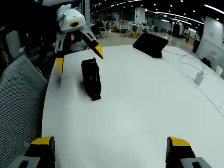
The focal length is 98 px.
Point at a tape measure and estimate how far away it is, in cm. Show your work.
Location: (91, 79)
Edge pixels: (89, 59), (94, 100)
Span in the image = √((94 - 89)² + (100 - 59)²) = 41 px
Actual span ≈ 11.6 cm
Distance = focal length · actual span / span in the image = 98 · 11.6 / 41 = 27.7 cm
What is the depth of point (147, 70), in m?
0.377
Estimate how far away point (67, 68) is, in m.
0.413
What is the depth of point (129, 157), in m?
0.150
